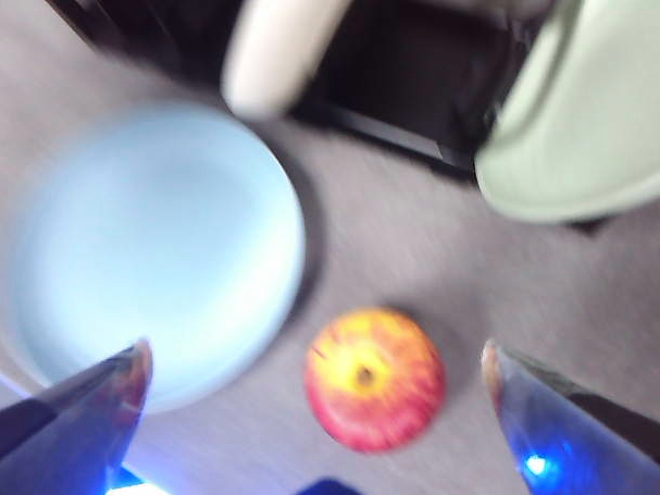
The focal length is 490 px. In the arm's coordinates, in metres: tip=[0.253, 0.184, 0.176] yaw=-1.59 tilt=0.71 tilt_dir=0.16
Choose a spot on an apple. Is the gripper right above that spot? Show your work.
Apple: pixel (376, 376)
Going straight down, the gripper lands at: (351, 384)
Gap right in the picture ≈ 0.012 m
Gap up in the picture ≈ 0.003 m
Picture right, in the arm's axes = (cos(yaw), sin(yaw)) = (cos(-1.59), sin(-1.59)) = (-0.019, -1.000)
Picture up, in the arm's axes = (-sin(yaw), cos(yaw)) = (1.000, -0.019)
Move = gap right × picture right + gap up × picture up = 0.012 × (-0.019, -1.000) + 0.003 × (1.000, -0.019) = (0.003, -0.012) m
Goal = tip + move = (0.253, 0.184) + (0.003, -0.012) = (0.256, 0.172) m
Distance to move = √(0.003² + (-0.012)²) = 0.012 m
Lined up (within 0.02 m)? 0.012 < 0.02, so yes
